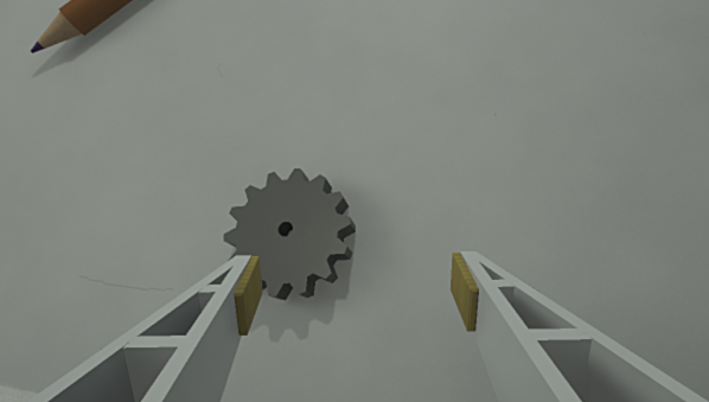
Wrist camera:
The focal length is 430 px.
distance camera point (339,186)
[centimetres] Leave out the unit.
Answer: 16.3
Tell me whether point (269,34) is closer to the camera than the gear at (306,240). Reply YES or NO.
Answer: NO
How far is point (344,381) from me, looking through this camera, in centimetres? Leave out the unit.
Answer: 14.0
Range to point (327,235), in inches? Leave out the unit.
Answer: 5.8
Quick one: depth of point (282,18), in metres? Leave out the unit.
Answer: 0.197
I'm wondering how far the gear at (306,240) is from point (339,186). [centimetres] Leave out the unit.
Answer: 2.7
